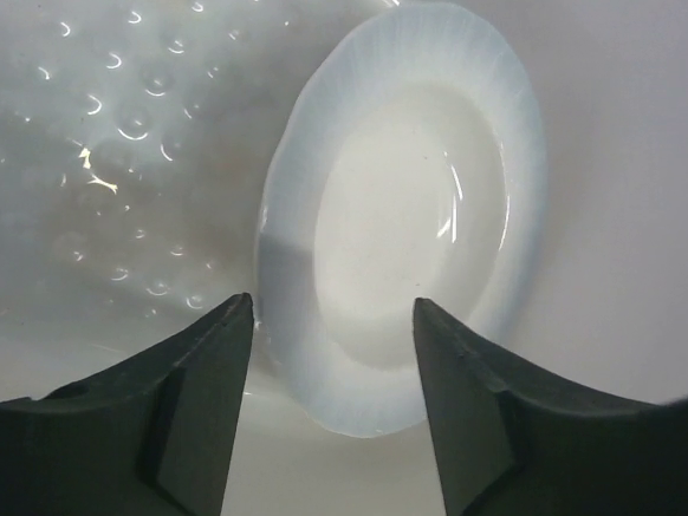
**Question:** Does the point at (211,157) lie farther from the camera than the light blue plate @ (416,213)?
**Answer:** No.

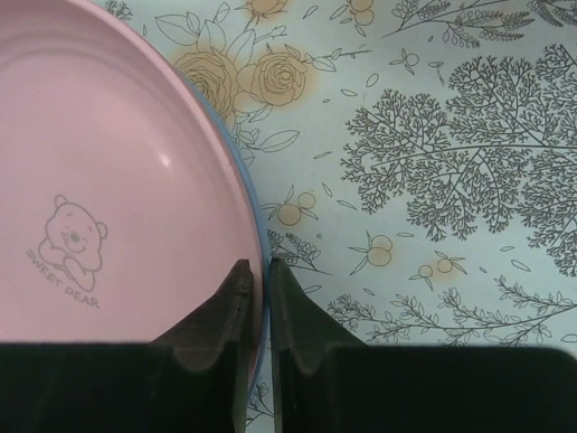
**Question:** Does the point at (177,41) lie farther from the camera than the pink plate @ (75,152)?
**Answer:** Yes.

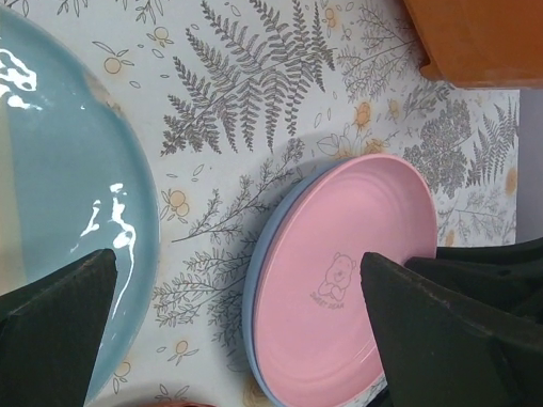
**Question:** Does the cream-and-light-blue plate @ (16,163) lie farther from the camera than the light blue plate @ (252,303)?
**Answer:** No.

